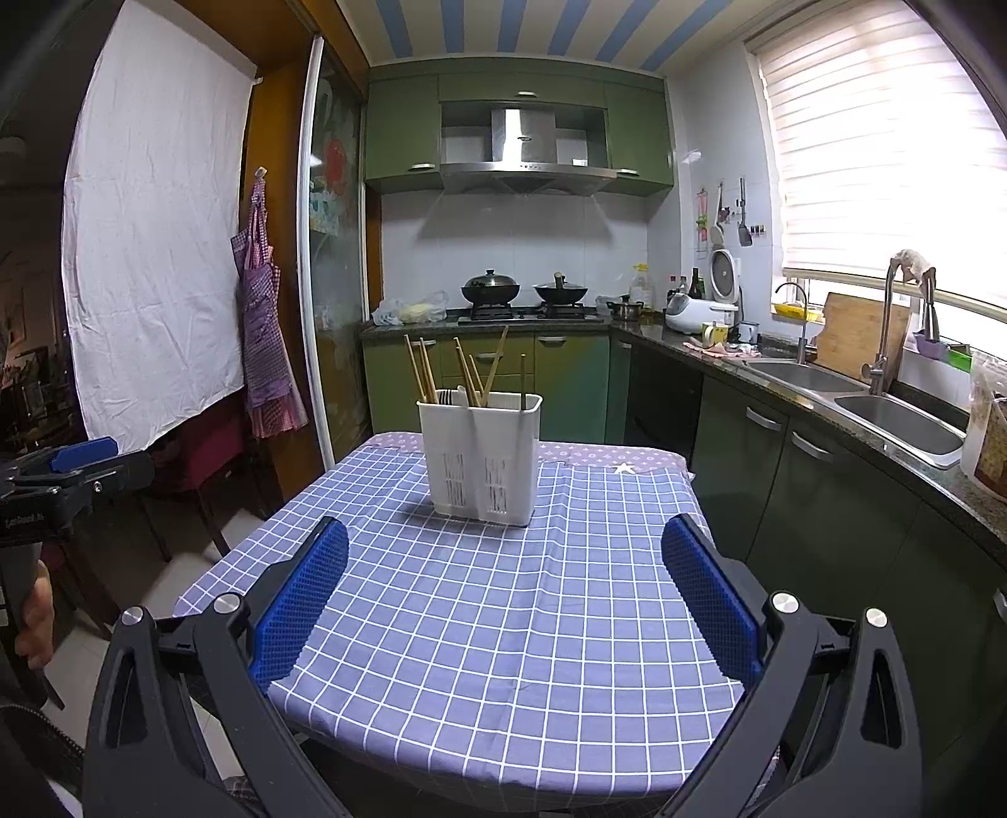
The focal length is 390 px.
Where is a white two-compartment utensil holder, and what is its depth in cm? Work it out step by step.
Position in the image: (480, 452)
Endpoints: (424, 454), (538, 460)
Apparent size = sqrt((538 - 424)^2 + (460 - 454)^2) = 114 px
Actual size ≈ 14.1 cm
Distance from the camera = focal length * actual size / apparent size = 390 * 14.1 / 114 = 48.2 cm
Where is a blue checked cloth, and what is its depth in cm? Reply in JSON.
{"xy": [540, 666], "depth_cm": 27.9}
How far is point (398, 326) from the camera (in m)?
1.973
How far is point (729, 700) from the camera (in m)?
0.210
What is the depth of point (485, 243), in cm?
223.5
